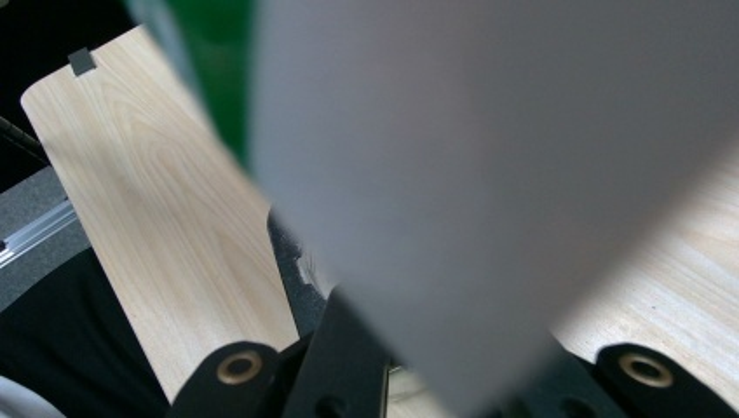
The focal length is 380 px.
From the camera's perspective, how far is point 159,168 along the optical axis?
0.941 ft

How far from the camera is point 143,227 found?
25.9 cm

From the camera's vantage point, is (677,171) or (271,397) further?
(677,171)

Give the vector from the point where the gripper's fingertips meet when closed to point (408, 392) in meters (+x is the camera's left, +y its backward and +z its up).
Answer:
(-0.010, -0.063, -0.077)

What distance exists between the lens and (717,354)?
163 millimetres

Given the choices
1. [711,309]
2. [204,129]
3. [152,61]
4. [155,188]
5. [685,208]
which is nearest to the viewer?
[711,309]

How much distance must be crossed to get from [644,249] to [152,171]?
323 mm

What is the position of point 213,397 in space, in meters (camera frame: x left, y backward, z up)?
(0.022, -0.053, -0.027)

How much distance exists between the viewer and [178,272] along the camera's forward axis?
235 millimetres

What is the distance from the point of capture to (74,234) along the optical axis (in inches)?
44.86

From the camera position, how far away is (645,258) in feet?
0.622

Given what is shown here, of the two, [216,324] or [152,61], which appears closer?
[216,324]

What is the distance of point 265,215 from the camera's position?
24.6cm

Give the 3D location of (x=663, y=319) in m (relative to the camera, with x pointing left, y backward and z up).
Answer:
(-0.137, -0.174, -0.051)

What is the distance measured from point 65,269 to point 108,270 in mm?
173

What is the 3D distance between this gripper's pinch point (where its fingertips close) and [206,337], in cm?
15.2

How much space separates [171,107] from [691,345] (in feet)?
1.245

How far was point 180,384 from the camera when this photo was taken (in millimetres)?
198

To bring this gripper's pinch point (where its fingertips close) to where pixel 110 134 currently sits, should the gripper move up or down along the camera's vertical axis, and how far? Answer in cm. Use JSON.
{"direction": "up", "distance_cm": 7.2}

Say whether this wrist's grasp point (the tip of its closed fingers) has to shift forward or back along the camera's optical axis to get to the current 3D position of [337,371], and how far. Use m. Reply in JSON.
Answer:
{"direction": "back", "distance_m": 0.055}

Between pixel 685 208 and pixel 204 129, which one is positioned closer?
pixel 685 208

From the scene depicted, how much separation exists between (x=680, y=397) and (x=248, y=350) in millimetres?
65

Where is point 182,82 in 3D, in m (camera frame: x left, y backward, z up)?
(0.168, -0.340, 0.115)

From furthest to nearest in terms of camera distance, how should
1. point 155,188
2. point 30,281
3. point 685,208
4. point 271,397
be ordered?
point 30,281 > point 155,188 > point 685,208 > point 271,397

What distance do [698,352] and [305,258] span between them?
17.9 cm

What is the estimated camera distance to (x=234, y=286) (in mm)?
224

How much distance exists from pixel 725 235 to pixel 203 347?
0.278m
